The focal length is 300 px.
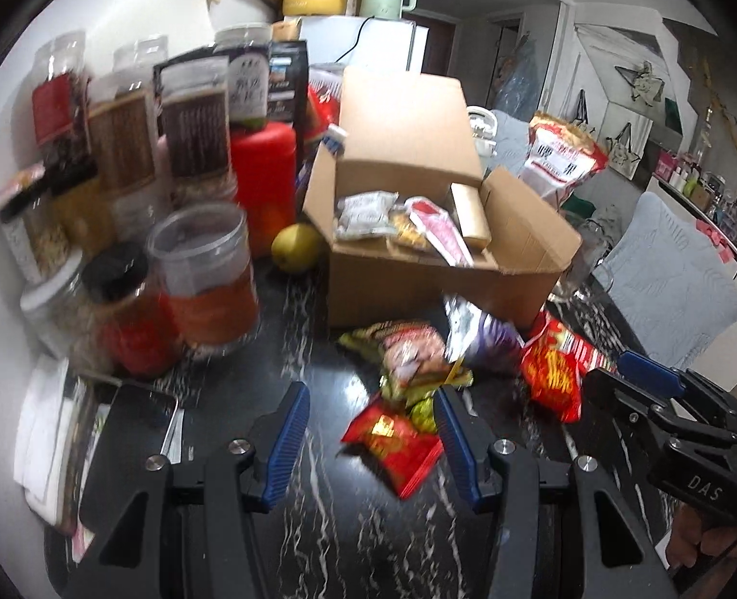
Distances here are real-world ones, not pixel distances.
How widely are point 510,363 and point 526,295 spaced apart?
74 mm

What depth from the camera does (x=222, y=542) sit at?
1.55 inches

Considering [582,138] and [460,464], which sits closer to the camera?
[460,464]

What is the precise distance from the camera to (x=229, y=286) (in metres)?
0.207

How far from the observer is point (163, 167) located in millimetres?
184

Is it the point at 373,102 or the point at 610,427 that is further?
the point at 373,102

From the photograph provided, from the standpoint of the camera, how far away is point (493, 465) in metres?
0.069

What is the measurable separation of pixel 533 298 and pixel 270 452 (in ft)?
0.951

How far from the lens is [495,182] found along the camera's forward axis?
393 millimetres

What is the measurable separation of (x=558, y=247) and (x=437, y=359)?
194 millimetres

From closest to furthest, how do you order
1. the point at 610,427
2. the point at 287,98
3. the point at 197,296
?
the point at 197,296
the point at 610,427
the point at 287,98

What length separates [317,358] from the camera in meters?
0.253

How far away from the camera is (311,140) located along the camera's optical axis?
15.53 inches

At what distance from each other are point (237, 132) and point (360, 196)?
19.1 centimetres

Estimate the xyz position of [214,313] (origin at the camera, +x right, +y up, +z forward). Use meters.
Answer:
(-0.119, -0.010, 0.208)

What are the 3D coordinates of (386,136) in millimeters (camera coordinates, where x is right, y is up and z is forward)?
(28, 250, 405)

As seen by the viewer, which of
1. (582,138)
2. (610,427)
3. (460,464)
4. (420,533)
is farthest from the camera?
(582,138)

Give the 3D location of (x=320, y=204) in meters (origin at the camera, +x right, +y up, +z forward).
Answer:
(-0.041, 0.081, 0.242)

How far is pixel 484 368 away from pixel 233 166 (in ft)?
0.987

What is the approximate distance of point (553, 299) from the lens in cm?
35.6

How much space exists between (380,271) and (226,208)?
0.137 metres

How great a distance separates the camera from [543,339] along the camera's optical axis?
252 mm

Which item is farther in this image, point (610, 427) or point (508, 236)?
point (508, 236)
